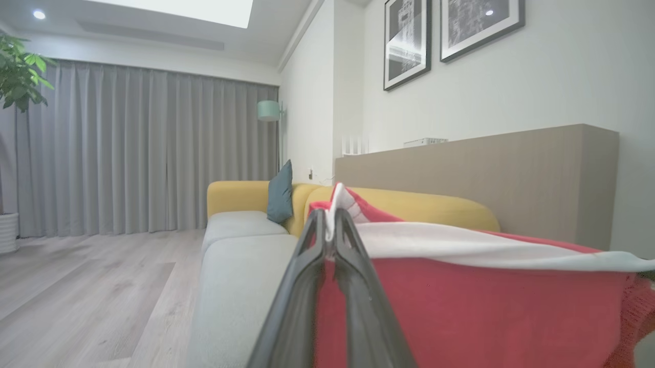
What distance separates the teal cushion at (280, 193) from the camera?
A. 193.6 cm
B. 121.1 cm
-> A
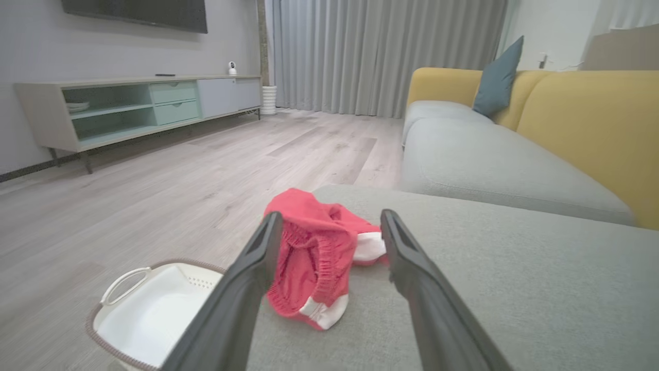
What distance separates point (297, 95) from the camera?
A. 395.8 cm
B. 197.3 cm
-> A
